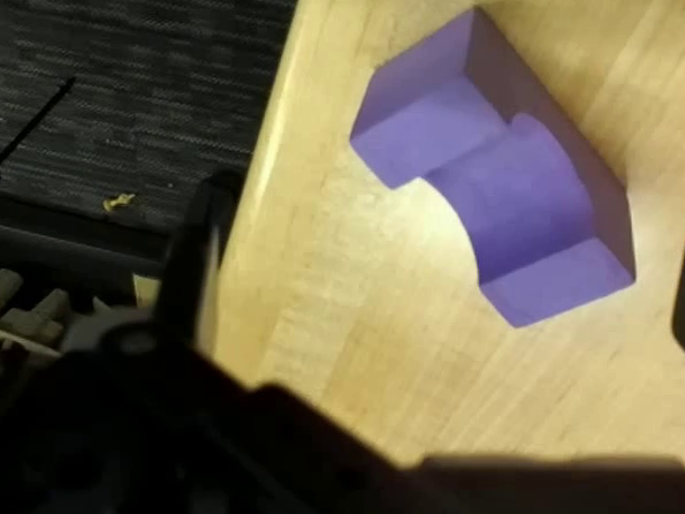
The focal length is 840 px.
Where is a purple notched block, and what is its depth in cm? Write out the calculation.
Location: (465, 125)
Endpoints: (399, 55), (594, 298)
Size in the image = sqrt((594 - 399)**2 + (298 - 55)**2) = 312 px
True size ~ 8.3 cm
Distance = focal length * true size / size in the image = 840 * 8.3 / 312 = 22.3 cm
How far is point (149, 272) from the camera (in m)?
1.534
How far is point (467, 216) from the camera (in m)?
0.243
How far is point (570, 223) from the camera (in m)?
0.223
